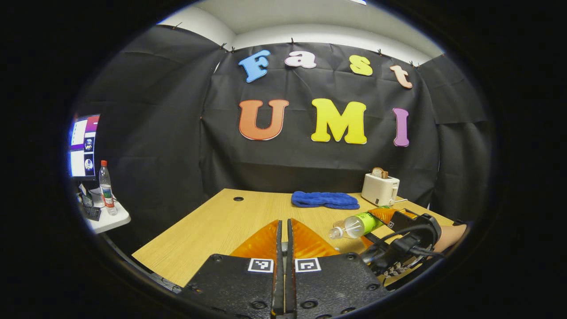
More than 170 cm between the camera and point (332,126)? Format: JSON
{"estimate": false}
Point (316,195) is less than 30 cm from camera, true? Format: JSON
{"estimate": false}
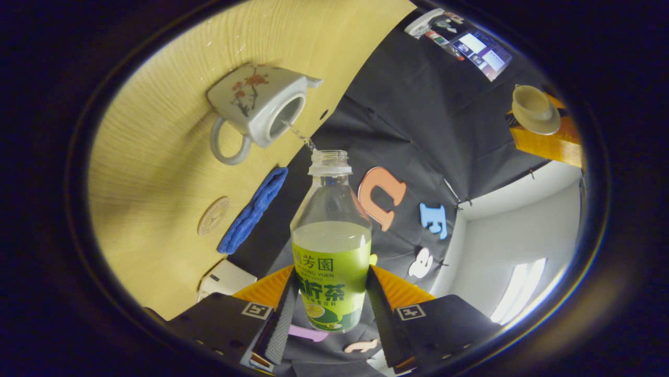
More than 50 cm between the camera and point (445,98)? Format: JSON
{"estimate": true}
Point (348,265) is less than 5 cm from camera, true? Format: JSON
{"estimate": false}
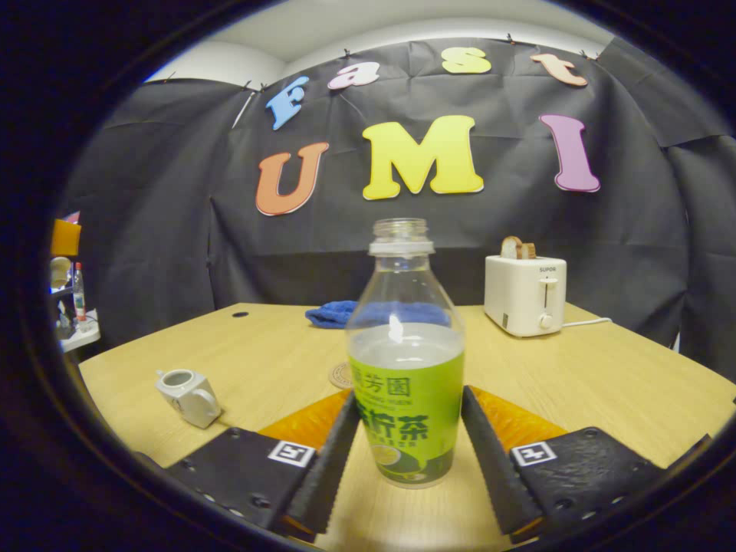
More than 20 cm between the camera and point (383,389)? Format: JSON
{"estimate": false}
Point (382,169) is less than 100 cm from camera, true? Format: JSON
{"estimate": true}
